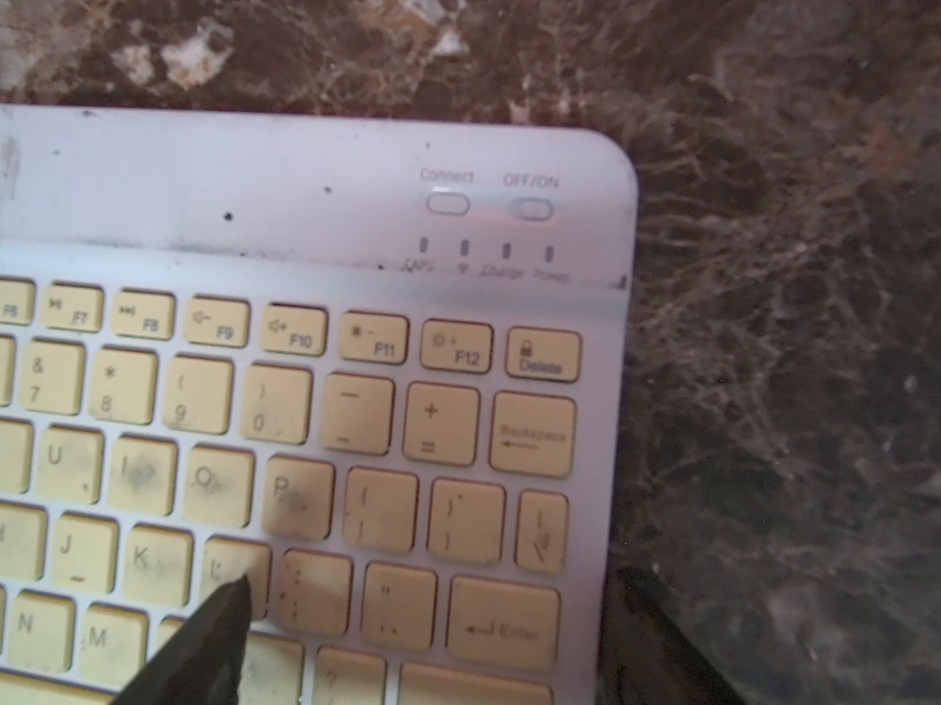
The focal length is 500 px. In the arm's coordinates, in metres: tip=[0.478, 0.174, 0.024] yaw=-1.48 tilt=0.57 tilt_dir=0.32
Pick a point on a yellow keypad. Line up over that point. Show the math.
Yellow keypad: at (2, 297)
Where the gripper would land: (423, 606)
Error right in the image ≈ -0.091 m
Error up in the image ≈ 0.057 m
Image right, in the arm's axes = (cos(yaw), sin(yaw)) = (cos(-1.48), sin(-1.48)) = (0.091, -0.996)
Image up, in the arm's axes = (-sin(yaw), cos(yaw)) = (0.996, 0.091)
Move = error right × image right + error up × image up = -0.091 × (0.091, -0.996) + 0.057 × (0.996, 0.091) = (0.048, 0.096) m
New position = tip + move = (0.478, 0.174) + (0.048, 0.096) = (0.526, 0.270) m
Length of the move = √(0.048² + 0.096²) = 0.107 m
Lined up before moving (within 0.02 m)? 0.107 ≥ 0.02, so no
